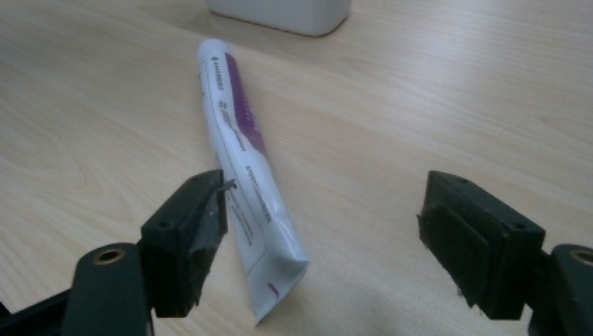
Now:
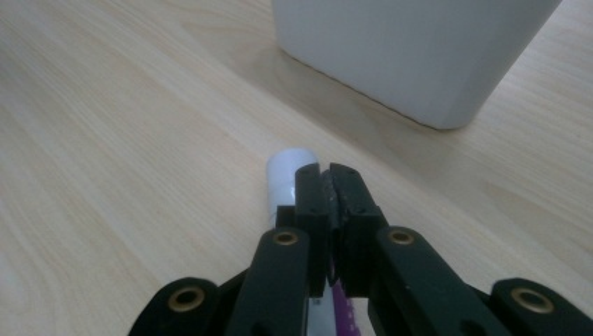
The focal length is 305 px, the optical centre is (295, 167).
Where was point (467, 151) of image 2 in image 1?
[333, 45]
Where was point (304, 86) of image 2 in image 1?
[227, 28]
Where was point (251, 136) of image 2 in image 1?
[191, 56]
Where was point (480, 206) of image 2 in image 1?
[339, 67]
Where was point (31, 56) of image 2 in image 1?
[25, 36]
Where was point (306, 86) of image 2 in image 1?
[229, 28]
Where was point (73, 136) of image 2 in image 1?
[63, 71]
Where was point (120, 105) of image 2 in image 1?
[97, 52]
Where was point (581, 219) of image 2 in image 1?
[399, 65]
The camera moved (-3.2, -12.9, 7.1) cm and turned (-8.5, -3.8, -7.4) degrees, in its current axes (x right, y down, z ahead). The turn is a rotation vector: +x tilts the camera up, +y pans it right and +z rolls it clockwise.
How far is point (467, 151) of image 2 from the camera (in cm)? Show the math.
In image 1: (333, 45)
Lens distortion: small
Without the rotation = (333, 45) rotated by (8.5, 3.8, 7.4) degrees = (377, -5)
Parallax in y = -5 − 151 = -156 px
Pixels from centre = -5 − 167 = -172 px
Depth = (focal length × move down − pixels from centre × move ahead) / parallax = (305 × (-12.9) − (-172) × 7.1) / (-156) = (-3934.5 − (-1221.2)) / (-156) = -2713.3 / (-156) = 17.4 cm
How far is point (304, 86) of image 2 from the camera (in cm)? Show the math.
In image 1: (227, 28)
Lens distortion: small
Without the rotation = (227, 28) rotated by (8.5, 3.8, 7.4) degrees = (266, -36)
Parallax in y = -36 − 86 = -122 px
Pixels from centre = -36 − 167 = -203 px
Depth = (focal length × move down − pixels from centre × move ahead) / parallax = (305 × (-12.9) − (-203) × 7.1) / (-122) = (-3934.5 − (-1441.3)) / (-122) = -2493.2 / (-122) = 20.4 cm
